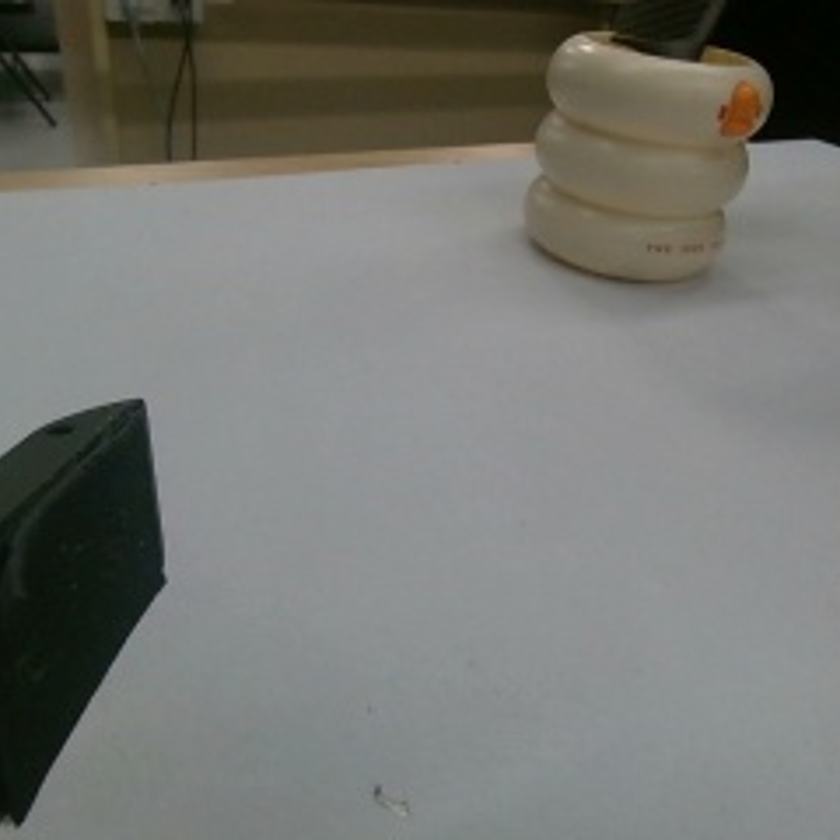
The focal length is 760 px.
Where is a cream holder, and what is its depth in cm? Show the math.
Position in the image: (652, 124)
Endpoints: (625, 279), (664, 61)
Size in pixels = sqrt((664 - 625)**2 + (279 - 61)**2) = 221 px
True size ~ 9.4 cm
Distance from the camera = focal length * true size / size in pixels = 760 * 9.4 / 221 = 32.3 cm
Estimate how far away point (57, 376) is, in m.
0.252
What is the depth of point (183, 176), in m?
0.468
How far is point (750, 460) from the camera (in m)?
0.256
